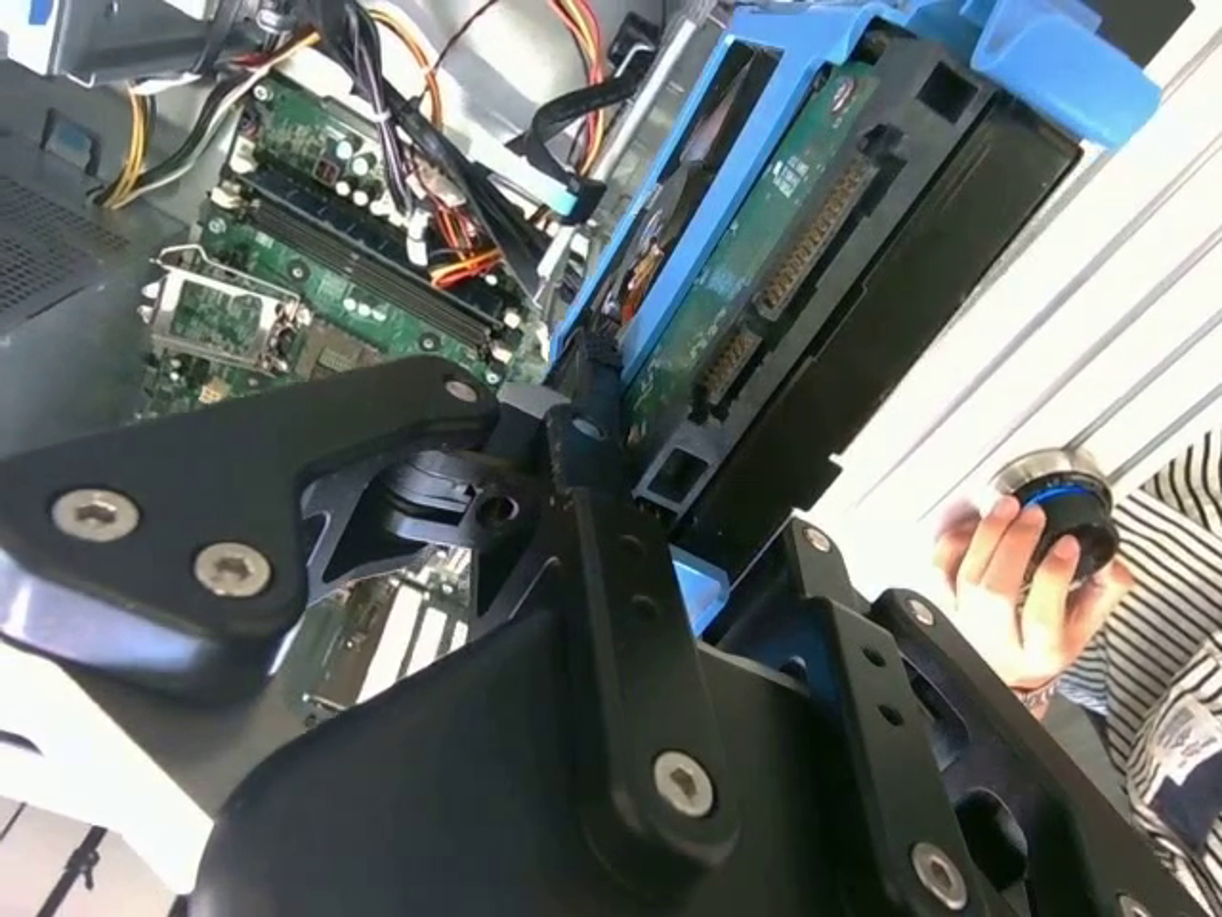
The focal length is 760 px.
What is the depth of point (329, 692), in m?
0.41
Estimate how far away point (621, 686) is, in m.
0.07
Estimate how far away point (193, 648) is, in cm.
6.0
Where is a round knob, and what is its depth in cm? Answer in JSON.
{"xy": [1058, 482], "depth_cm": 43.7}
